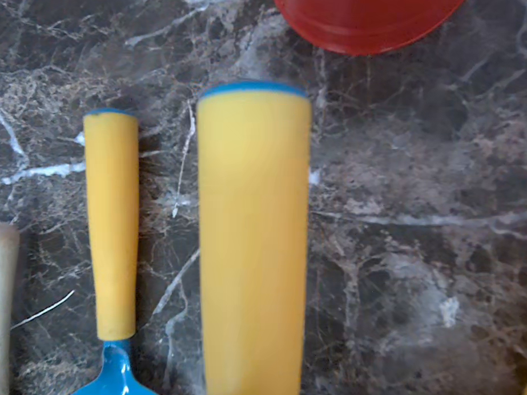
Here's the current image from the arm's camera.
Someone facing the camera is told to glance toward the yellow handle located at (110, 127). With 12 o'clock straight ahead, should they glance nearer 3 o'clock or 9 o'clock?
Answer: 3 o'clock
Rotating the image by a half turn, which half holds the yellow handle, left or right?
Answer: right
